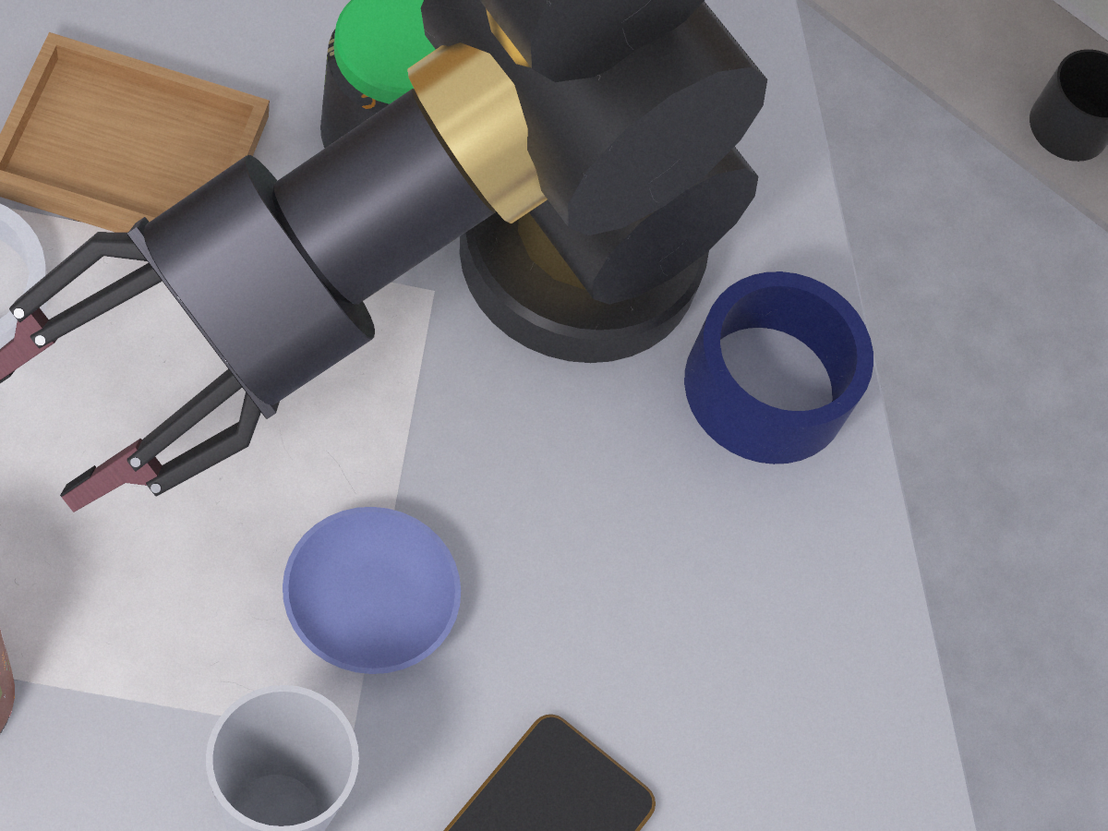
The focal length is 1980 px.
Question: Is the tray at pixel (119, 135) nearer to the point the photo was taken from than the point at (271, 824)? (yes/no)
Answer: No

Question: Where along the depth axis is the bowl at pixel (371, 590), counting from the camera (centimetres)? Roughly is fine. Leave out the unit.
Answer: 101

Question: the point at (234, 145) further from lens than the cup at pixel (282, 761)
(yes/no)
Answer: Yes

